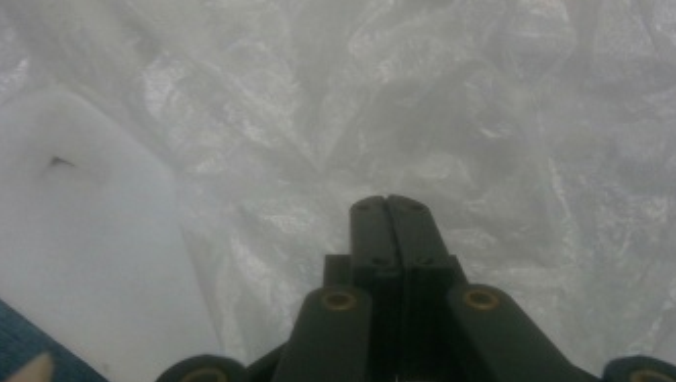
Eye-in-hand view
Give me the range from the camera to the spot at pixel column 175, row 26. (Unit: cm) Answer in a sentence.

The depth of the spot at pixel column 175, row 26 is 16.0 centimeters.

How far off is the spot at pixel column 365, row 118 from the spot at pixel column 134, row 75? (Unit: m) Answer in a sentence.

A string stretched from the spot at pixel column 134, row 75 to the spot at pixel column 365, row 118 would measure 0.086 meters.

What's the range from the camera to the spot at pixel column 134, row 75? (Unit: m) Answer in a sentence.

The camera sees the spot at pixel column 134, row 75 at a depth of 0.157 meters.

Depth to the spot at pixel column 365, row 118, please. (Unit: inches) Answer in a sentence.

The spot at pixel column 365, row 118 appears at a camera distance of 5.5 inches.

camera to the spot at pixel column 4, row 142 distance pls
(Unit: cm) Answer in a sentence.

From where the picture was taken, the spot at pixel column 4, row 142 is about 15.8 centimeters away.

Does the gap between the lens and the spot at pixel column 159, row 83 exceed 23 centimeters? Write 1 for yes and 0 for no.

0

